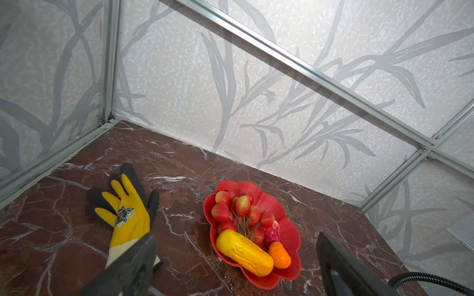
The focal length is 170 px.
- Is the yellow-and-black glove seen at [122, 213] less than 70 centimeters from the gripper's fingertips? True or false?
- true
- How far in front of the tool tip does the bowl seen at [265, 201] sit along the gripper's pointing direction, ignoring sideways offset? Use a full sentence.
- In the gripper's forward direction, the gap from the tips to the bowl seen at [265, 201] measures 31.2 centimeters.
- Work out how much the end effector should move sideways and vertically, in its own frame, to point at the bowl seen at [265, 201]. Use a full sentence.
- Aligning the claw with the bowl seen at [265, 201] in the gripper frame takes 9.3 centimeters to the right and 27.0 centimeters down.
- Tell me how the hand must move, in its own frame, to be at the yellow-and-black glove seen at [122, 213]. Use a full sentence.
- In the end effector's own frame, reaching the yellow-and-black glove seen at [122, 213] takes a move of 20.0 centimeters to the left, 14.4 centimeters down and 15.7 centimeters forward.
